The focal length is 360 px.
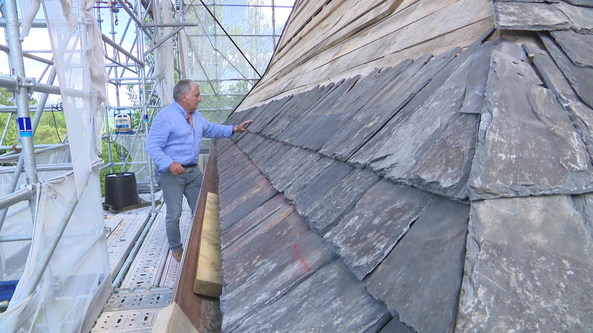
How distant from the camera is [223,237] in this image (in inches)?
53.1

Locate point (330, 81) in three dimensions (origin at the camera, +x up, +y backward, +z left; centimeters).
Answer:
(51, -214, -20)

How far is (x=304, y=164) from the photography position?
1.37 metres

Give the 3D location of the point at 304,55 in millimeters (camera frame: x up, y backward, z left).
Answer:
(1138, -3662, -83)

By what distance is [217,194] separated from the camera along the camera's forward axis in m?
2.89

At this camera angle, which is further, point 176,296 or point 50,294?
point 50,294

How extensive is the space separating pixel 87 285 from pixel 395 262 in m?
4.11

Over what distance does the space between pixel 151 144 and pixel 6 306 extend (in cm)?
241

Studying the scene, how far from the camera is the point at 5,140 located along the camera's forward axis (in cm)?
948

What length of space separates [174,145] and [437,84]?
132 inches

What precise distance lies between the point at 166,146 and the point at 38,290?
170 centimetres

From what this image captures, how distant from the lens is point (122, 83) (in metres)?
11.0

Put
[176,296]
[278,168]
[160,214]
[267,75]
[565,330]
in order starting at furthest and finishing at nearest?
1. [160,214]
2. [267,75]
3. [278,168]
4. [176,296]
5. [565,330]

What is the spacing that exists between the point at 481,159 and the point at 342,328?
367 mm

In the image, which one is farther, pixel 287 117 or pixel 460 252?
pixel 287 117

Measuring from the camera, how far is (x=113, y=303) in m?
4.28

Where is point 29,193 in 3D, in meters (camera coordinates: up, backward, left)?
(-0.21, -2.73, 2.03)

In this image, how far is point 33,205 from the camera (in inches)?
111

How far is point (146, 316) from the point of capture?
3854 mm

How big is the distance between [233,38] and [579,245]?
48.0ft

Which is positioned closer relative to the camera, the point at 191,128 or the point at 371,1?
the point at 371,1

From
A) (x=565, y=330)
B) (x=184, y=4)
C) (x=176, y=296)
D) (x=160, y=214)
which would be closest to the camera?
(x=565, y=330)

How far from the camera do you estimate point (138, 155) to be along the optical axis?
12.9 m
